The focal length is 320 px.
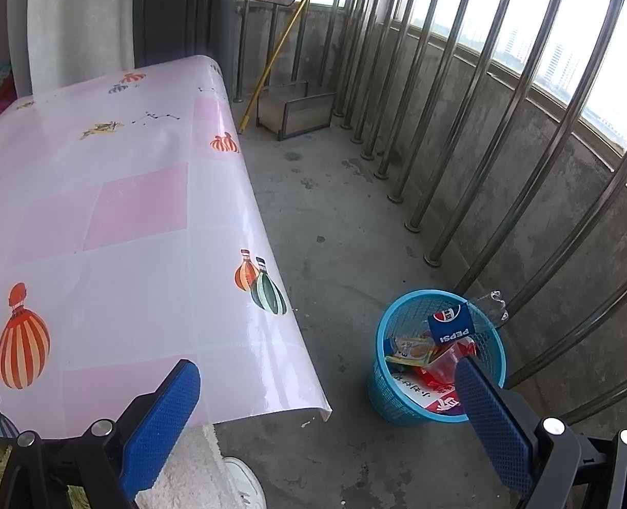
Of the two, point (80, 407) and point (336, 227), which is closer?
point (80, 407)

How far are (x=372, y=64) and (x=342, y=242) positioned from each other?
971 millimetres

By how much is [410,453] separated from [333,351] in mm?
303

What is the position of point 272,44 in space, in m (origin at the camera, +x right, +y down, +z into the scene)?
(-0.231, -1.151, 1.434)

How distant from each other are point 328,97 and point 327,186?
1.746 feet

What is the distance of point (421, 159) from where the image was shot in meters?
1.133

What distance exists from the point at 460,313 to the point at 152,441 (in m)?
0.582

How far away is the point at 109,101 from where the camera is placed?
43.1 cm

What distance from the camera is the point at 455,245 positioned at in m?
1.013

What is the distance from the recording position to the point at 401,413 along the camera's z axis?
522 millimetres

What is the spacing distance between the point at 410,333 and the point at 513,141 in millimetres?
622

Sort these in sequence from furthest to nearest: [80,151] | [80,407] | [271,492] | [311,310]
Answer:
1. [311,310]
2. [271,492]
3. [80,151]
4. [80,407]

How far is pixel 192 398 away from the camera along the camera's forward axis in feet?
0.313

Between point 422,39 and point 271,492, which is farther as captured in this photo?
point 422,39

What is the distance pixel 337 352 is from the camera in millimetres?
707

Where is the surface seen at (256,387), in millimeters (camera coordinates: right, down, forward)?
(-33, 76, 166)

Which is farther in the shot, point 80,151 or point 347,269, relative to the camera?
point 347,269

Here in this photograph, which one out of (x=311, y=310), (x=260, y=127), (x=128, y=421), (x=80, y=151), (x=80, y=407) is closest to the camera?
(x=128, y=421)

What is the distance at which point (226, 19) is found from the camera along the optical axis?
0.891m

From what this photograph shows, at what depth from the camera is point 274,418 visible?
58.6 centimetres

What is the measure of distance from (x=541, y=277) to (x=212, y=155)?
781 millimetres

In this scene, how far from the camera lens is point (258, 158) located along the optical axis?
3.895 feet

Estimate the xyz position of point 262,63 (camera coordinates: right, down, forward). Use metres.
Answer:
(-0.289, -1.058, 1.499)
